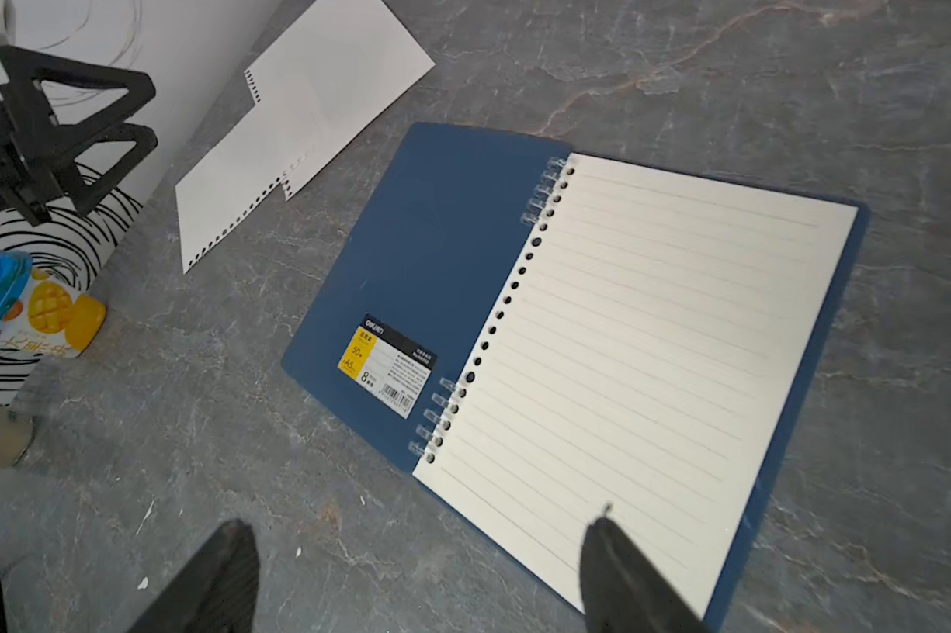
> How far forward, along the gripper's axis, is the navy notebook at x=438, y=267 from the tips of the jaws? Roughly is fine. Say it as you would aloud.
Twenty-five centimetres
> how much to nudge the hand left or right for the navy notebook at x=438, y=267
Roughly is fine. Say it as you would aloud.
One centimetre to the right
